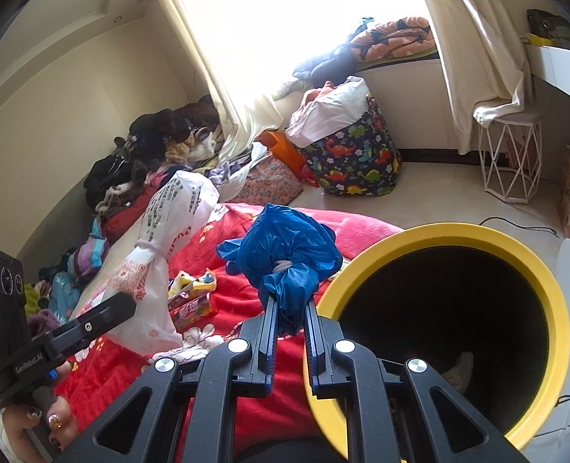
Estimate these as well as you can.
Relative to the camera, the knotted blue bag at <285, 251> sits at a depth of 12.7 centimetres.
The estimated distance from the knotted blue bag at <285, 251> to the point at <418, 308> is 26.0 centimetres.
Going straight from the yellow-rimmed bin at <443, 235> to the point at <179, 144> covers 180.1 centimetres.
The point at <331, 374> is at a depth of 6.6 centimetres.
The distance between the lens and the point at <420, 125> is 111.2 centimetres.
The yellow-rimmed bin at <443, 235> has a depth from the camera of 23.1 centimetres.
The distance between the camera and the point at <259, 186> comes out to 146.7 centimetres.
